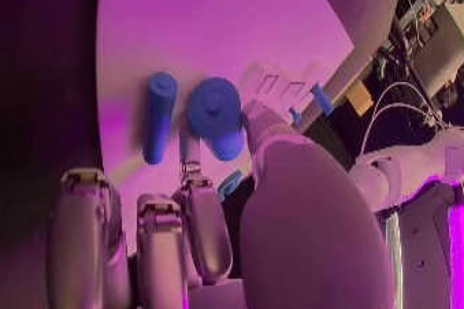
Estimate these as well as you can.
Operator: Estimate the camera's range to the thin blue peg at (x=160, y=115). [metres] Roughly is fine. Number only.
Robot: 0.08
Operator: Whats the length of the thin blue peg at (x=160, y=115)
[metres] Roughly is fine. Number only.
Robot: 0.05
